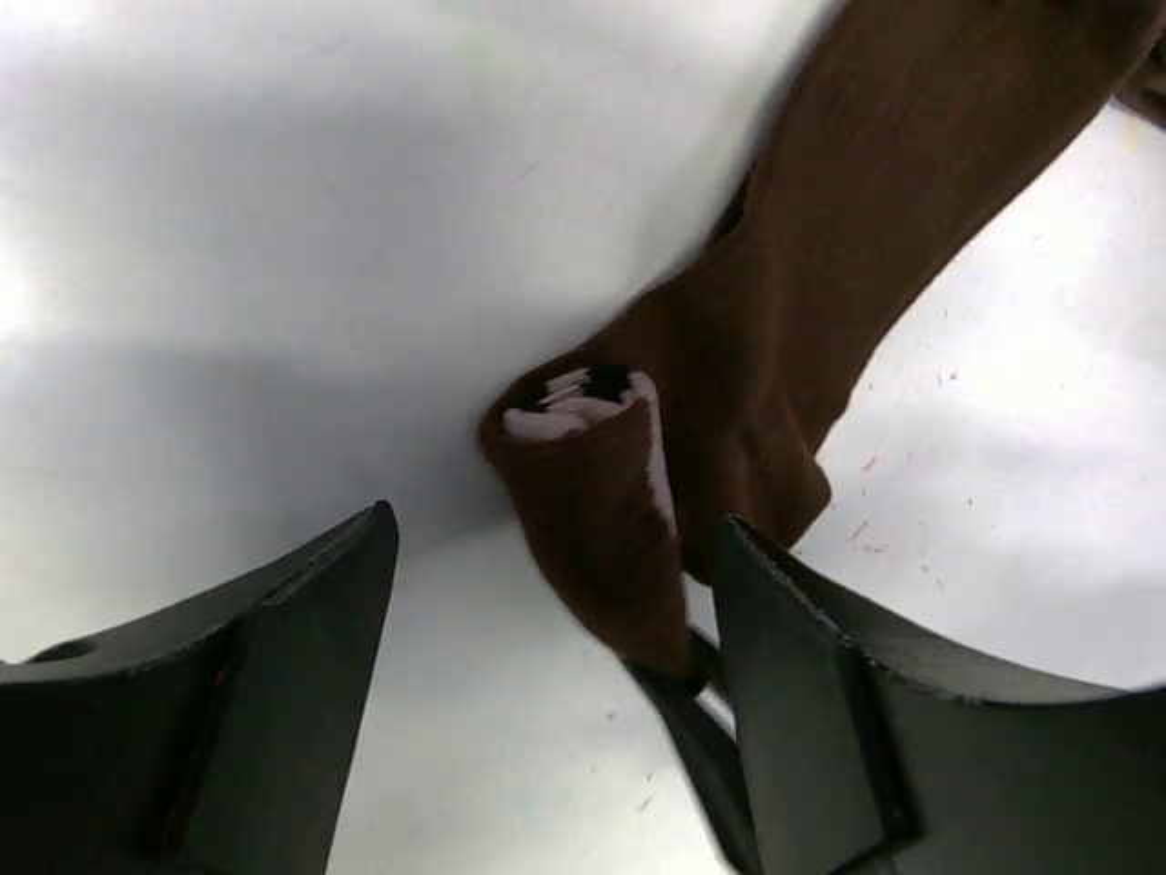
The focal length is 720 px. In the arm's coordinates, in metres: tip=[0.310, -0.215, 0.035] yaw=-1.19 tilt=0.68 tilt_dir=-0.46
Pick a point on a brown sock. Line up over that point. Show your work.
Brown sock: pixel (924, 110)
Where the gripper would land: (533, 508)
Gap right in the image ≈ 0.115 m
Gap up in the image ≈ 0.079 m
Image right, in the arm's axes = (cos(yaw), sin(yaw)) = (cos(-1.19), sin(-1.19)) = (0.372, -0.928)
Image up, in the arm's axes = (-sin(yaw), cos(yaw)) = (0.928, 0.372)
Move = gap right · image right + gap up · image up = 0.115 · (0.372, -0.928) + 0.079 · (0.928, 0.372) = (0.116, -0.077) m
Goal = tip + move = (0.310, -0.215) + (0.116, -0.077) = (0.426, -0.292) m
Length of the move = √(0.116² + (-0.077)²) = 0.139 m
Already lined up (within 0.02 m)? 0.139 ≥ 0.02, so no
